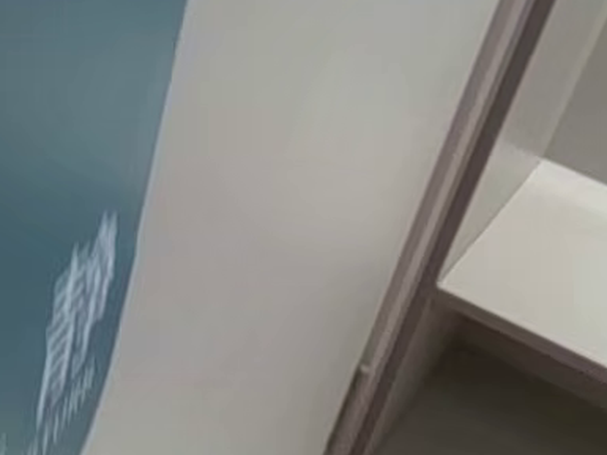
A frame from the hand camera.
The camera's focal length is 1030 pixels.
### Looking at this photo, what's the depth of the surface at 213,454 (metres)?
It's roughly 0.624 m from the lens.

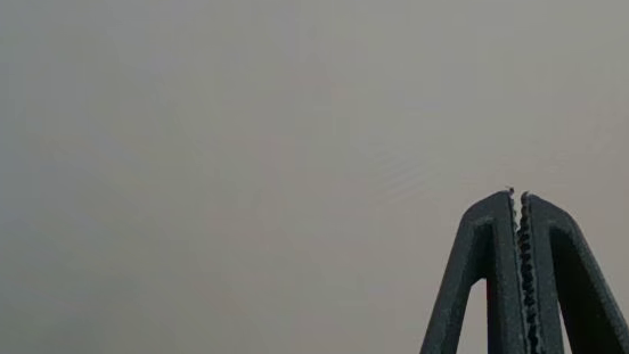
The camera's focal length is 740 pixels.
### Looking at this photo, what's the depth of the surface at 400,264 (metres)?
It's roughly 0.545 m from the lens.

